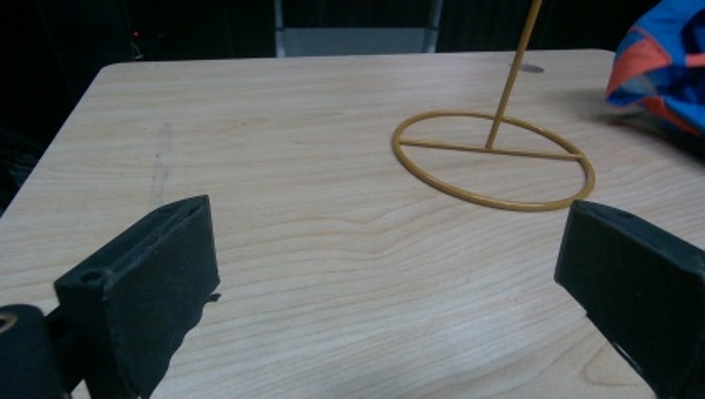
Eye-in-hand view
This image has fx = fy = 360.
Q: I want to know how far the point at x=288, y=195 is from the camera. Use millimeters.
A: 238 millimeters.
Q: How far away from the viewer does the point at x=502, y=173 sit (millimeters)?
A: 275 millimeters.
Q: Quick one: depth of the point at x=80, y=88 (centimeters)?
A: 119.3 centimeters.
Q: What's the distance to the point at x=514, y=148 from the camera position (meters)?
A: 0.304 meters.
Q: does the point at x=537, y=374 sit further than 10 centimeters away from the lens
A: Yes.
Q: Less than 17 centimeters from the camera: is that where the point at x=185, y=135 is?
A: No.
